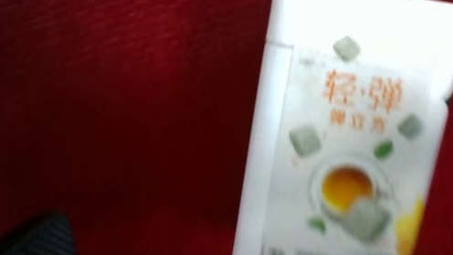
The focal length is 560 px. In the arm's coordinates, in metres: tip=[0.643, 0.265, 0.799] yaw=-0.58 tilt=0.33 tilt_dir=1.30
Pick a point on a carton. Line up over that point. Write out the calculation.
Carton: at (349, 157)
Going straight down, the gripper lands at: (306, 233)
Offset right in the image ≈ 0.010 m
Offset up in the image ≈ 0.017 m
Image right, in the arm's axes = (cos(yaw), sin(yaw)) = (cos(-0.58), sin(-0.58)) = (0.836, -0.548)
Image up, in the arm's axes = (-sin(yaw), cos(yaw)) = (0.548, 0.836)
Move = offset right × image right + offset up × image up = 0.010 × (0.836, -0.548) + 0.017 × (0.548, 0.836) = (0.018, 0.009) m
Target = tip + move = (0.643, 0.265) + (0.018, 0.009) = (0.661, 0.274) m
Distance to move = √(0.018² + 0.009²) = 0.02012 m
Lined up before moving (within 0.02 m)? 0.02012 ≥ 0.02, so no
